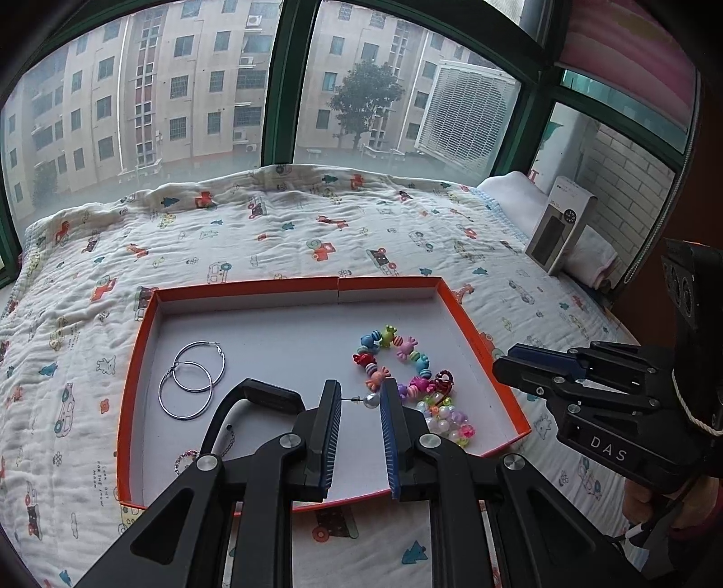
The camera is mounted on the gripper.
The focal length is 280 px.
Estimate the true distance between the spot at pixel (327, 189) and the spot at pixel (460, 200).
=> 12.0 inches.
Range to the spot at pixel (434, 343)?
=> 10.5 inches.
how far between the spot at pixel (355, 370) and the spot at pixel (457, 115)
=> 24.6 inches.
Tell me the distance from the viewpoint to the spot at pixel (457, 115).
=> 19.7 inches.
